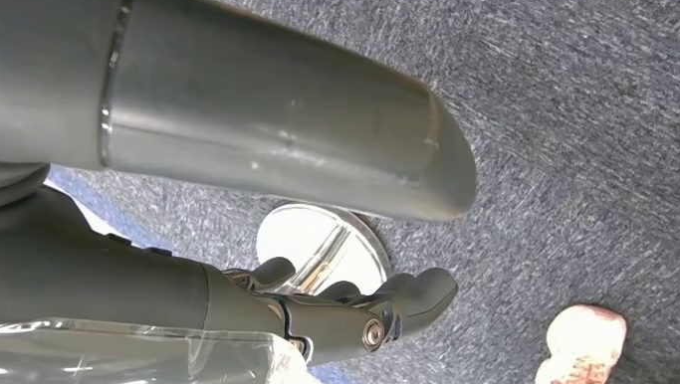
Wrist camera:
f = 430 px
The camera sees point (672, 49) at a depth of 20.0 inches.
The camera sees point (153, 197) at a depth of 42.5 inches.
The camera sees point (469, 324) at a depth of 32.7 inches.
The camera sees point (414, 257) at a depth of 32.1 inches.
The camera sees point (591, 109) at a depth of 22.5 inches.
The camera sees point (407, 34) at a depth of 24.9 inches.
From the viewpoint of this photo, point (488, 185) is 26.9 inches away.
